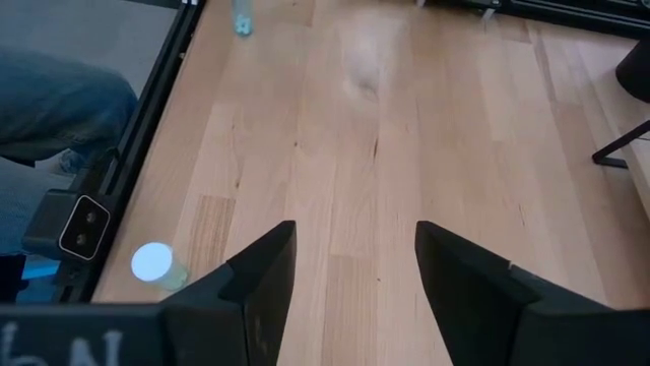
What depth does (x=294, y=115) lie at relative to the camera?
1.234 ft

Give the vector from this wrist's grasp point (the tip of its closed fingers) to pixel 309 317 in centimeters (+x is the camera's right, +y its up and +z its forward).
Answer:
(-2.4, -10.0, 17.5)

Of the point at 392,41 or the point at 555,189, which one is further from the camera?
the point at 392,41

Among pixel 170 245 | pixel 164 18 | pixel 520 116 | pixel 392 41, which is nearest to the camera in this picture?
pixel 170 245

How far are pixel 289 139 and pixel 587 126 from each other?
39.2cm

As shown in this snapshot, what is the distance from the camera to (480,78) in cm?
44.4

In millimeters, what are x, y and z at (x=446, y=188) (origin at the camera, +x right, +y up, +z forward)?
(133, -8, 360)

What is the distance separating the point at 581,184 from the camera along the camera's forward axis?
0.386 meters

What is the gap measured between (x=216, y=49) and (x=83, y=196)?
0.786ft

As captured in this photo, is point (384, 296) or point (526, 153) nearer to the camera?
point (384, 296)

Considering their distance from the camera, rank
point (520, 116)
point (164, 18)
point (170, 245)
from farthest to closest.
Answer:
point (164, 18) > point (520, 116) > point (170, 245)

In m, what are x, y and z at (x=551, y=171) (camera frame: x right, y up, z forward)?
(0.271, 0.011, 0.390)

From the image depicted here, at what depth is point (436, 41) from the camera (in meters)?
0.466

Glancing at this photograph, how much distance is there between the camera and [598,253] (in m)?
0.348

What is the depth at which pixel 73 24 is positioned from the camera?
4.220 feet

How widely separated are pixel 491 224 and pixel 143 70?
1267 mm

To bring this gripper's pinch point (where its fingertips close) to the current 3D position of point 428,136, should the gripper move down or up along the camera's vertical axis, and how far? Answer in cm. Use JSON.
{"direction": "up", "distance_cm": 7.0}

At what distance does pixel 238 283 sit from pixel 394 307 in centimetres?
26.2

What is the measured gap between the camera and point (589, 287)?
1.082 ft

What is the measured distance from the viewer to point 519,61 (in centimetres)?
47.1

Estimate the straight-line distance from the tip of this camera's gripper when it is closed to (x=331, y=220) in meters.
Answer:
0.218

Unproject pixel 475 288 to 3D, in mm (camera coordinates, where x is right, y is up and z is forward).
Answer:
(33, -23, 71)

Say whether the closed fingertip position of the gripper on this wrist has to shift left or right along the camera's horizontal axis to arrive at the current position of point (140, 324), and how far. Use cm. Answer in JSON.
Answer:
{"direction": "left", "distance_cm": 3.0}

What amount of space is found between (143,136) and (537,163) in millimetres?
446

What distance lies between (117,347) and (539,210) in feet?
1.374

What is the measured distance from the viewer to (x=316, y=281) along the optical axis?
298mm

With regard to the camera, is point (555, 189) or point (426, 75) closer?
point (555, 189)
